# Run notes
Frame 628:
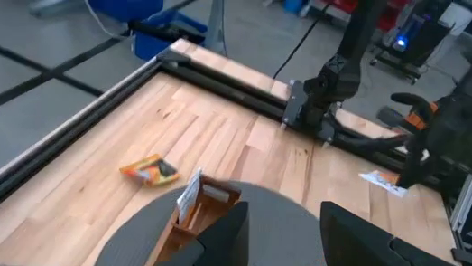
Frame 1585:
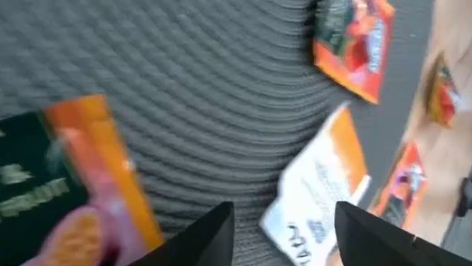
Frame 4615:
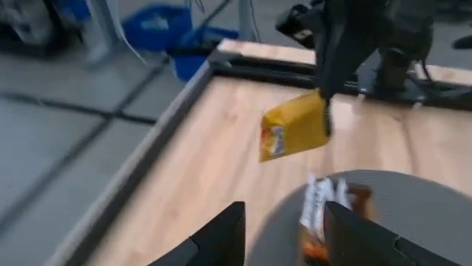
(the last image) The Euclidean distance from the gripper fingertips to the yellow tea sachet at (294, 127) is 152 millimeters.
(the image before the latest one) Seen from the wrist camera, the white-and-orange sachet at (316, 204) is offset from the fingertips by 19 millimeters right.
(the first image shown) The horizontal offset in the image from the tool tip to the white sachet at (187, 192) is 102 millimeters left.
